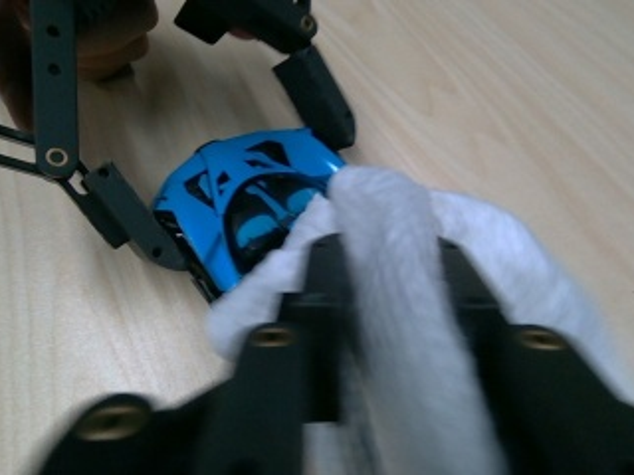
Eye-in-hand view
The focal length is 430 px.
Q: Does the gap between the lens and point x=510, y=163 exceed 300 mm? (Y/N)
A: N.
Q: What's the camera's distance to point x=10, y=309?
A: Roughly 14.7 cm from the viewpoint.
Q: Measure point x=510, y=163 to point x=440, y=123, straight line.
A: approx 3.7 cm
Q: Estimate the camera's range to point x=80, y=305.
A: Looks like 14.8 cm.
